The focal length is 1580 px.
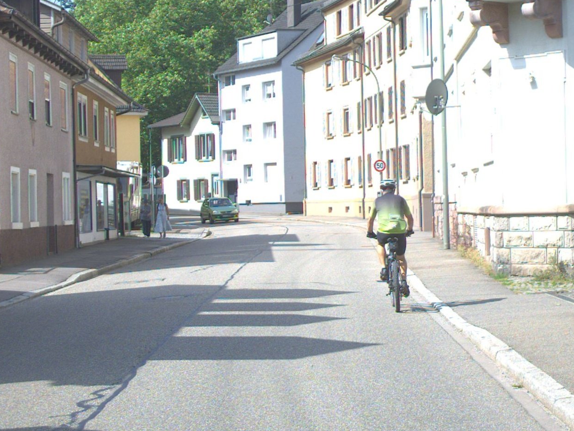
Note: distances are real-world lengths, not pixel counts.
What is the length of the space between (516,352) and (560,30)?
40.7ft

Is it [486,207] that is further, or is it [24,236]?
[24,236]

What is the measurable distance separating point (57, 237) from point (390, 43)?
3913cm

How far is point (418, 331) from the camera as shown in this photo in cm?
1812

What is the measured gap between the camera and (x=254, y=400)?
12.1 metres

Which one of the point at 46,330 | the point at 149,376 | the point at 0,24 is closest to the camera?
the point at 149,376

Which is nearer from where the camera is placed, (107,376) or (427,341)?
(107,376)

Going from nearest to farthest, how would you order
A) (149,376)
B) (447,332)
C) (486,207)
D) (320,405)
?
(320,405)
(149,376)
(447,332)
(486,207)

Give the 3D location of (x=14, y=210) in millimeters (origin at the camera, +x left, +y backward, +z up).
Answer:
(6145, -35854, 103)

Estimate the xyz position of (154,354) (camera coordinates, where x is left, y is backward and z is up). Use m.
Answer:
(1.30, -15.62, -1.36)

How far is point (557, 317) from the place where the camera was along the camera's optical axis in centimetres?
1839

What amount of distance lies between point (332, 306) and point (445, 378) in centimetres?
903

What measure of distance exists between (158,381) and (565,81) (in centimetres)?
1439

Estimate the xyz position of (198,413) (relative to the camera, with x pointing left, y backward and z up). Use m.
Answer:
(0.63, -11.37, -1.41)

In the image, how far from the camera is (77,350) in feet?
55.2

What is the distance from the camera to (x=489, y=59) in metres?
32.2

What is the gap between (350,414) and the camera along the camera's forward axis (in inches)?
444

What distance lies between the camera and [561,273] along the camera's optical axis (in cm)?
2603

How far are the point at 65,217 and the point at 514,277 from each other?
20.0m

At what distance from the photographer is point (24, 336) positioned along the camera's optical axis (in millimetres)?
19325

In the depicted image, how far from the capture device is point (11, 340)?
746 inches

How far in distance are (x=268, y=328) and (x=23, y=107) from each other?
64.7 feet

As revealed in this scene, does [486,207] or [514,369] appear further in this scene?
[486,207]
